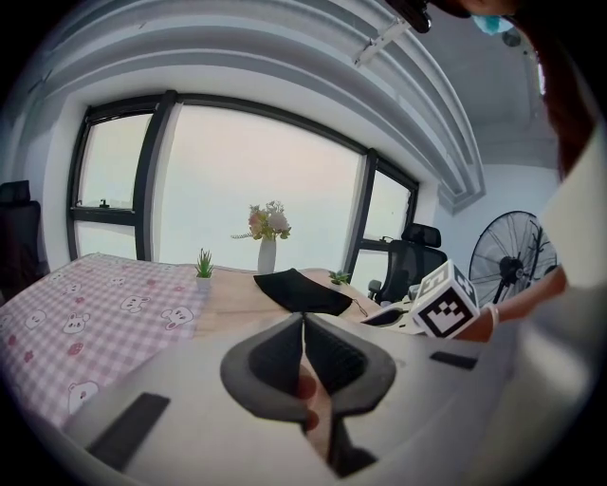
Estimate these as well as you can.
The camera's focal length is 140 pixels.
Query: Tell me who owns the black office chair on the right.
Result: Can't tell from the photo
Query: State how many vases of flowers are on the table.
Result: One vase
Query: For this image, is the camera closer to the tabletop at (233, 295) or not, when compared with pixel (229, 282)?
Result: yes
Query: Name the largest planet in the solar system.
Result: Jupiter is the largest planet in the solar system.
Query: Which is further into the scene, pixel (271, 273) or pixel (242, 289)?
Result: pixel (271, 273)
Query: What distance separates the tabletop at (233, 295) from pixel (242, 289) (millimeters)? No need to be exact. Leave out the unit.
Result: 55
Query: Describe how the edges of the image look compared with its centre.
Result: The view is curved by a wide-angle lens, and the corners fade to black.
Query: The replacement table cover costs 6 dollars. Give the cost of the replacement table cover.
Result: 6 dollars
